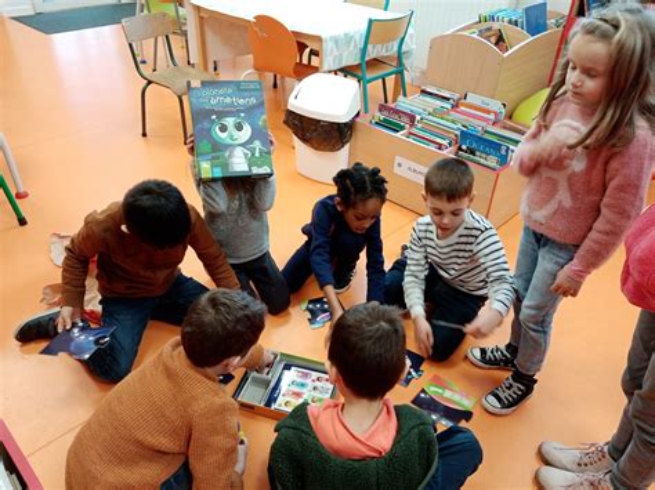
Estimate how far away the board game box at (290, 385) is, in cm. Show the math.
Endpoints: (237, 402), (325, 365)
True span ≈ 30.7 cm
Span in the image = √((325 − 237)² + (402 − 365)²) = 95 px
Focal length ≈ 510 px
Distance from the camera = focal length × true span / span in the image = 510 × 30.7 / 95 = 164.8 cm
